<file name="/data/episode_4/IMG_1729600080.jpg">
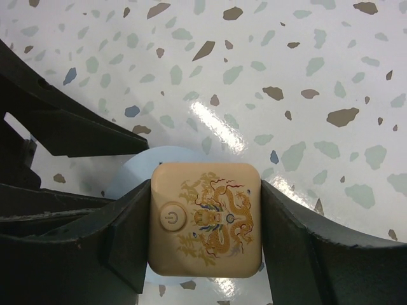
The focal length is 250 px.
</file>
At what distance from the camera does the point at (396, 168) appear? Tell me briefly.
That's 187 millimetres.
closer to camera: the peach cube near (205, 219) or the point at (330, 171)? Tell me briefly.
The peach cube near (205, 219) is nearer the lens.
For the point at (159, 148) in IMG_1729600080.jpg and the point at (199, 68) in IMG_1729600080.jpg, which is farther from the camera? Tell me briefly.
The point at (199, 68) in IMG_1729600080.jpg is more distant.
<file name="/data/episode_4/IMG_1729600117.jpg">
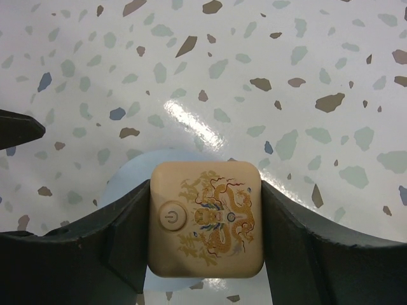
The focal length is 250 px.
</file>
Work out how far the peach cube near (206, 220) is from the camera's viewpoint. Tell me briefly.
119 millimetres or so.
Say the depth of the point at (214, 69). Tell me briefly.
226 millimetres from the camera.
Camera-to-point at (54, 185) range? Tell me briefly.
It's about 231 millimetres away.
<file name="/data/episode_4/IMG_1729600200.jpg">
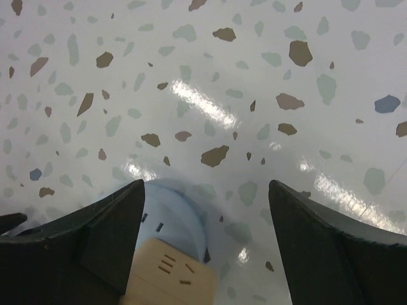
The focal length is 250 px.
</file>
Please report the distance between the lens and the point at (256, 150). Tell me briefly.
I'd say 195 millimetres.
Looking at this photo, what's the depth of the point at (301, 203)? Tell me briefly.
Roughly 104 millimetres from the viewpoint.
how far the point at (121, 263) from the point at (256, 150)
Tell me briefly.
Best guess: 125 millimetres.
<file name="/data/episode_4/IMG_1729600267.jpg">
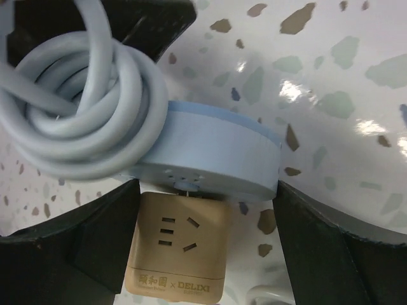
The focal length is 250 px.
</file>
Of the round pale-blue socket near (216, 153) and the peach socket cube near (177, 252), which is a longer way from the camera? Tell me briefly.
I'd go with the peach socket cube.
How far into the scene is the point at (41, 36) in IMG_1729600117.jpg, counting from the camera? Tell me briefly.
It's 259 millimetres away.
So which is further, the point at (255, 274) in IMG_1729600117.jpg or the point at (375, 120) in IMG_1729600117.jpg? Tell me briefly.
The more distant is the point at (375, 120) in IMG_1729600117.jpg.
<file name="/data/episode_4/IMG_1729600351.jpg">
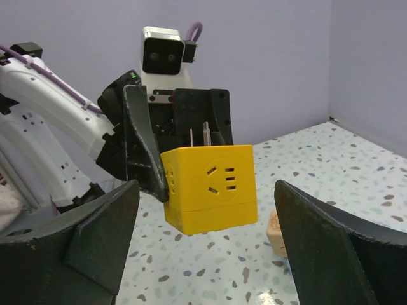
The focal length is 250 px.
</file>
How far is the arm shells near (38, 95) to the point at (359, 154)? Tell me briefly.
Straight line: 716 millimetres.
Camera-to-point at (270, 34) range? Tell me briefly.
About 733 millimetres from the camera.
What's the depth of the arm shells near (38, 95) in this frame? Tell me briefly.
About 355 millimetres.
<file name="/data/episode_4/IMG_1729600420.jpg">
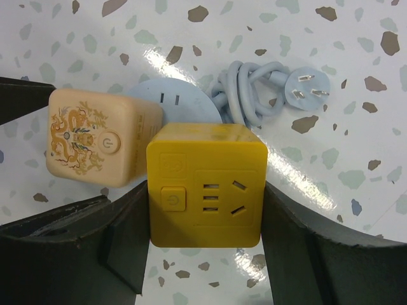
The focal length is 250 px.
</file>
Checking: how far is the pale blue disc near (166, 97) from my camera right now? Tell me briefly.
About 200 millimetres.
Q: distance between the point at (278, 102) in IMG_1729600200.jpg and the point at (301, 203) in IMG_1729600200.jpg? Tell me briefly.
Looks like 108 millimetres.
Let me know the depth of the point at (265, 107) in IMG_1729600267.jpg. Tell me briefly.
Depth: 177 millimetres.
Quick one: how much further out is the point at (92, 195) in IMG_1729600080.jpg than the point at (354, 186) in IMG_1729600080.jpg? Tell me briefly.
Close to 46 millimetres.
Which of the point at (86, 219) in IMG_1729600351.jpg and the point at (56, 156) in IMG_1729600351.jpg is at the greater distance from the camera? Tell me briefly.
The point at (56, 156) in IMG_1729600351.jpg lies farther out.
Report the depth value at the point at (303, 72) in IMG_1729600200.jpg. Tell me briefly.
Its depth is about 188 millimetres.
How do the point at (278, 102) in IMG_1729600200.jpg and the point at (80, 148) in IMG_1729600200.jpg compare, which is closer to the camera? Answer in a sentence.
It looks like the point at (278, 102) in IMG_1729600200.jpg is nearer.
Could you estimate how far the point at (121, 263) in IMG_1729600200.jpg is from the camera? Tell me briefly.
The point at (121, 263) in IMG_1729600200.jpg sits about 111 millimetres away.
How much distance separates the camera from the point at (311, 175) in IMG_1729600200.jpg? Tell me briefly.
Maybe 184 millimetres.
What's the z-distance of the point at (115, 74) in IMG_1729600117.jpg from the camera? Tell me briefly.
I'd estimate 239 millimetres.
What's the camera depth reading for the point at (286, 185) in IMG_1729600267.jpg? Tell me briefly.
131 millimetres from the camera.
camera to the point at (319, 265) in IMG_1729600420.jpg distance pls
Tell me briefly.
The depth is 65 millimetres.
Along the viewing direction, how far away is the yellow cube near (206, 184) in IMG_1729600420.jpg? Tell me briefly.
It's 125 millimetres away.
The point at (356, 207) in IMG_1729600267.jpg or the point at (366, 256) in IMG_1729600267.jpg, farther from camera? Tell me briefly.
The point at (356, 207) in IMG_1729600267.jpg sits farther back.
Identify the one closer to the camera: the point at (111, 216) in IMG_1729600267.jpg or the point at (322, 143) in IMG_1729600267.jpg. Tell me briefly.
The point at (111, 216) in IMG_1729600267.jpg.
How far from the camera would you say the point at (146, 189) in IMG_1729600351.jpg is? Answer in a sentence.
The camera is 228 millimetres from the point at (146, 189) in IMG_1729600351.jpg.
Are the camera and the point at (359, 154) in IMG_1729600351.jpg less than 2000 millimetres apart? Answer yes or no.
Yes
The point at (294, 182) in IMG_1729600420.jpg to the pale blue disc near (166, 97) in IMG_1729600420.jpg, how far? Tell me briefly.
roughly 138 millimetres
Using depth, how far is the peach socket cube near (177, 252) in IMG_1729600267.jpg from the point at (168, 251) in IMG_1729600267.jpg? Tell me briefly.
About 5 millimetres apart.
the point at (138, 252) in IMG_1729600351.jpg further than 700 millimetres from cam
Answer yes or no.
No
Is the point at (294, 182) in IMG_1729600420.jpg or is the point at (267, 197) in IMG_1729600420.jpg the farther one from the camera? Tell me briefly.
The more distant is the point at (294, 182) in IMG_1729600420.jpg.
